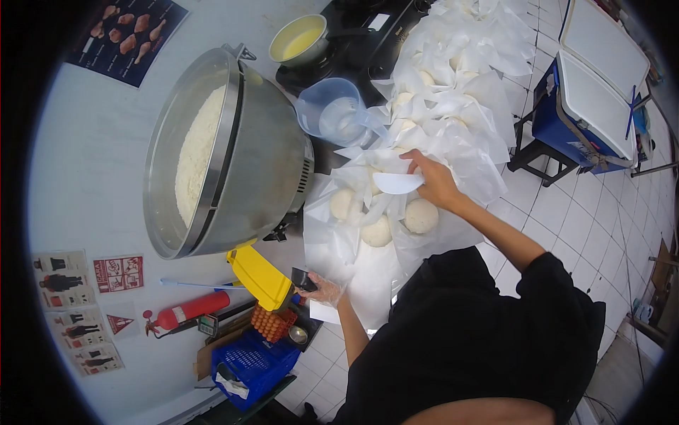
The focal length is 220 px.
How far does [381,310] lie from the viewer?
0.558 meters

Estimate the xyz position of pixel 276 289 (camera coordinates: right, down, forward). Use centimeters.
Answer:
(-42.3, 39.5, 97.9)

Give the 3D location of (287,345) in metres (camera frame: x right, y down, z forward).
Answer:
(-0.606, 1.120, 1.479)

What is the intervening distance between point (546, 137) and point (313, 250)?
0.996 meters

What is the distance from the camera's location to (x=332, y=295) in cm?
54.0

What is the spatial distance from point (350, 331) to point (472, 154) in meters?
0.520

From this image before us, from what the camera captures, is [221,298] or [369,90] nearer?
[369,90]

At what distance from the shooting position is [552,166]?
99.2 centimetres

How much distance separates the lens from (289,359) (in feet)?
4.997

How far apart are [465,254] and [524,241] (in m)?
0.169

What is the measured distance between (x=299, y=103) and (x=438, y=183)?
0.367 meters

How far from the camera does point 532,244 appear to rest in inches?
11.69

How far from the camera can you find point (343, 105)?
20.38 inches

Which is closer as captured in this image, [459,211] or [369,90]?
[459,211]

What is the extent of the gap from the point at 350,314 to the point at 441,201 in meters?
0.355

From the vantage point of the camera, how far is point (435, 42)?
0.443 meters

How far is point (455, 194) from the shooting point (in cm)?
37.6

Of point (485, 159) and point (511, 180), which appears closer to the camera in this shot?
point (485, 159)

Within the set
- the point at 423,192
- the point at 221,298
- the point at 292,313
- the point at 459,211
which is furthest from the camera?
the point at 292,313

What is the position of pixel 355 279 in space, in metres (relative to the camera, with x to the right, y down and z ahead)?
(-0.014, 0.191, 0.583)

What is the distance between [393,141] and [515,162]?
110.1 centimetres

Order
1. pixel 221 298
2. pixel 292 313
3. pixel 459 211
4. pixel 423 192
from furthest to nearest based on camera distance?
pixel 292 313, pixel 221 298, pixel 423 192, pixel 459 211

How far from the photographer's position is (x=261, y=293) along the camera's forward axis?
3.247 feet
